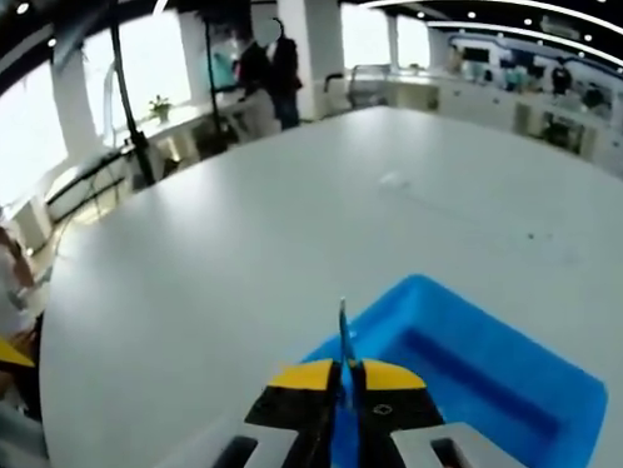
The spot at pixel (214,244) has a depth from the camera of 0.334 m.
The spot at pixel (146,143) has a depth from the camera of 0.722 m.
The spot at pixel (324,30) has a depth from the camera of 3.138 m.
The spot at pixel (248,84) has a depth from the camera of 2.008 m.
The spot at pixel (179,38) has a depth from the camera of 2.589 m.
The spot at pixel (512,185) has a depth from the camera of 0.362 m.
